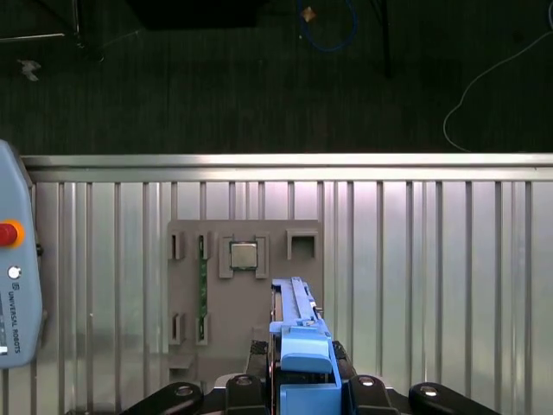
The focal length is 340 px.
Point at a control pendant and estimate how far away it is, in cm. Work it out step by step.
Location: (13, 294)
Opposite edges: (21, 162), (21, 366)
Span in pixels = 366 − 162 = 204 px
Real span ≈ 26.2 cm
Distance = focal length × real span ÷ span in pixels = 340 × 26.2 ÷ 204 = 43.7 cm
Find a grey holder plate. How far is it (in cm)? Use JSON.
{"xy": [234, 312], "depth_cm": 45.3}
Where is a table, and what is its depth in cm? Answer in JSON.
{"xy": [432, 259], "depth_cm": 45.8}
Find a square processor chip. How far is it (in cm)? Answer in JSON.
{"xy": [244, 255], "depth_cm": 44.1}
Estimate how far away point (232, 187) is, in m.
0.463
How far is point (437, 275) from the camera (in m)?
0.457
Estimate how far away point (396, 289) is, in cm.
45.9
